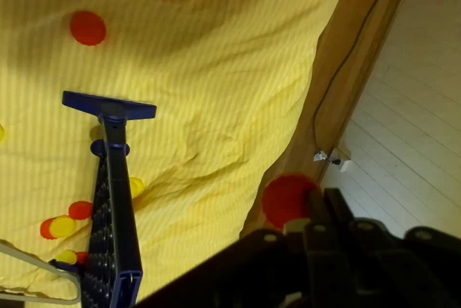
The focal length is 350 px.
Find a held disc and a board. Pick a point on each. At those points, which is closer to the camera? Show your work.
Held disc: pixel (286, 200), depth ≈ 16.8 cm
Board: pixel (123, 220), depth ≈ 28.0 cm
Depths: 16.8 < 28.0
Closer to the camera: held disc
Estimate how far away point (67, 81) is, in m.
0.368
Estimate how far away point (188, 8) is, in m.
0.373
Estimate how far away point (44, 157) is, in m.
0.406
